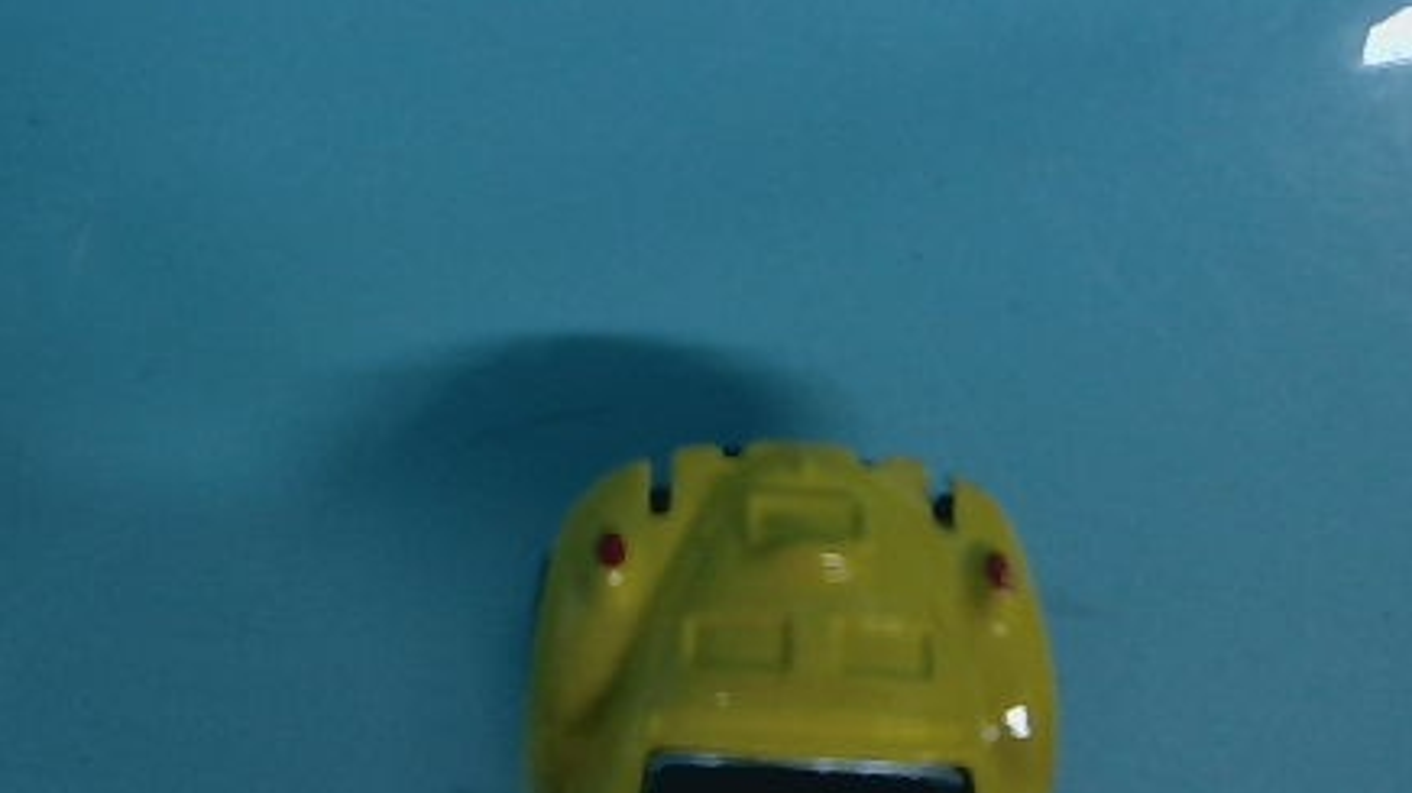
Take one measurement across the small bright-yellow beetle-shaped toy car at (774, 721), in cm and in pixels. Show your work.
True span ≈ 4.3 cm
Endpoints: (529, 721), (1057, 721)
Apparent span = 1057 − 529 = 528 px
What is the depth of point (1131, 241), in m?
0.151
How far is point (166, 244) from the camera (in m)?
0.156
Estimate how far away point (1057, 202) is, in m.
0.151
